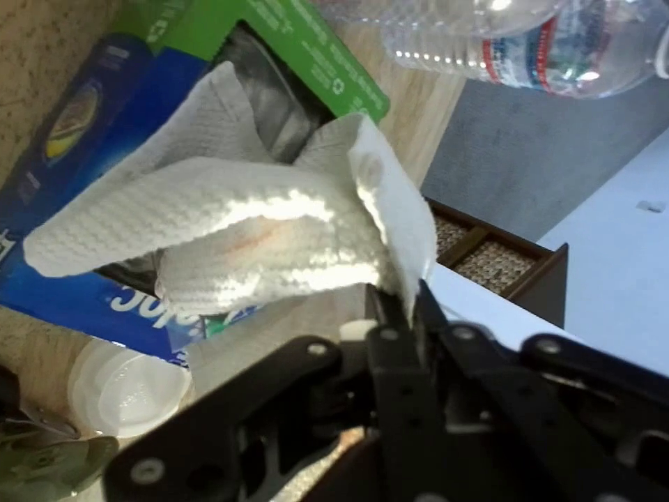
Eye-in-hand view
[INFO] the small white bowl at (127, 390) ↔ the white towel at (274, 259) distance (inches): 9.0
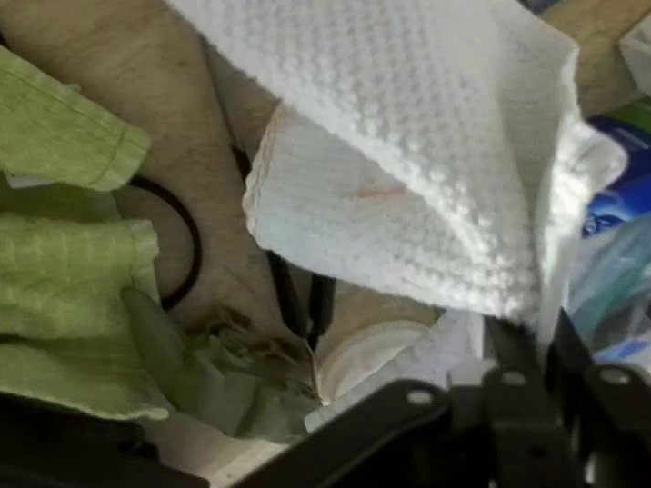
[INFO] the surface at (497, 346) ↔ the textured towel at (373, 61) distance (inches): 2.7
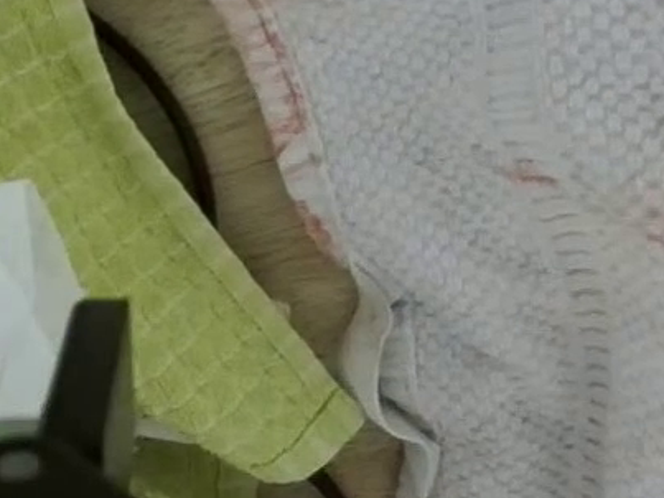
[INFO] the white towel at (618, 127) ↔ the surface at (116, 427) distance (inches): 6.9
